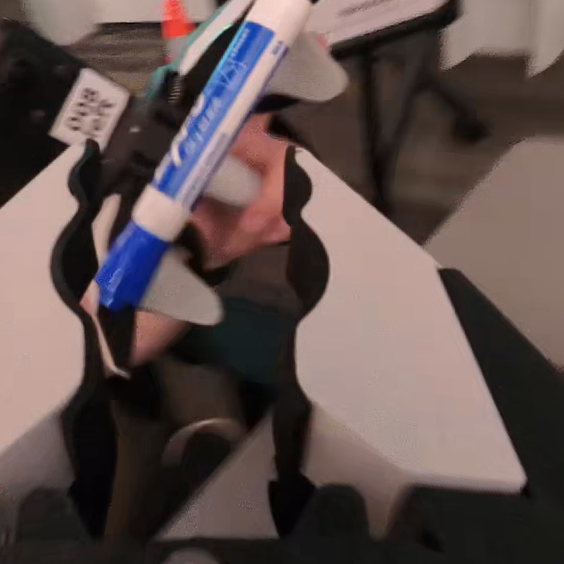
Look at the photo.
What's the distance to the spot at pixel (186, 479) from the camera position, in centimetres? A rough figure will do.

49

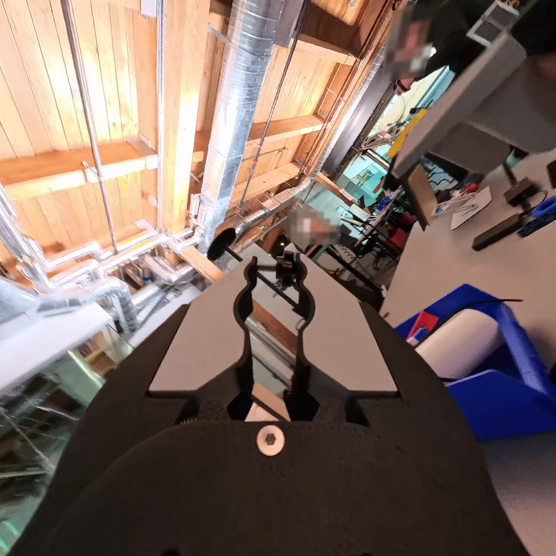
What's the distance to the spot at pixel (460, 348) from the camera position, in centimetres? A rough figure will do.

36

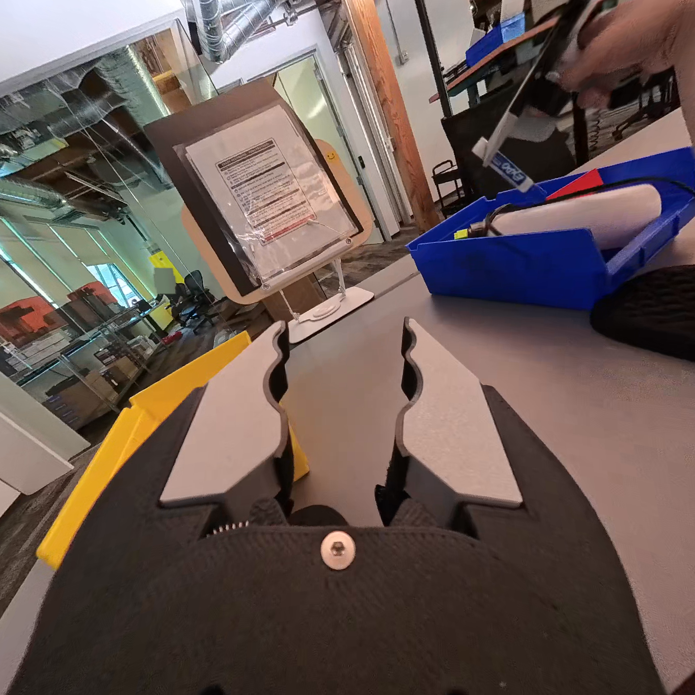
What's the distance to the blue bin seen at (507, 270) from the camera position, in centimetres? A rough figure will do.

38

